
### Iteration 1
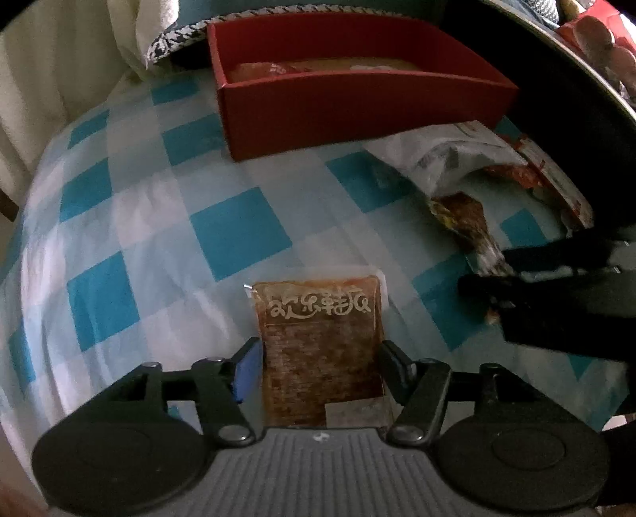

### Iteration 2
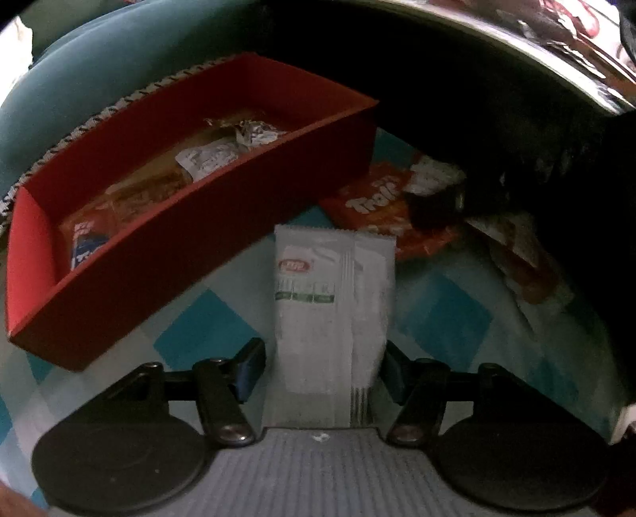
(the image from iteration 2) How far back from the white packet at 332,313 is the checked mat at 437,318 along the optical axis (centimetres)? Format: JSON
{"answer_cm": 4.7}

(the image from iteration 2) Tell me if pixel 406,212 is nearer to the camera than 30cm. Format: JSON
{"answer": true}

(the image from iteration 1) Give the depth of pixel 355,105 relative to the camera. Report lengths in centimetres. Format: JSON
{"answer_cm": 19.5}

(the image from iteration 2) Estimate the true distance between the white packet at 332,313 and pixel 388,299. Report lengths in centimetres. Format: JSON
{"answer_cm": 2.9}

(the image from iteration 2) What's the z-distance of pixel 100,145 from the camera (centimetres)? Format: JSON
{"answer_cm": 20.7}

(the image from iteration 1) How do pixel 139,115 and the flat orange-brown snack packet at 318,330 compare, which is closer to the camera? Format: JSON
{"answer": "flat orange-brown snack packet at 318,330"}

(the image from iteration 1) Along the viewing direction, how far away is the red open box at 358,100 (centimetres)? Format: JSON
{"answer_cm": 19.1}

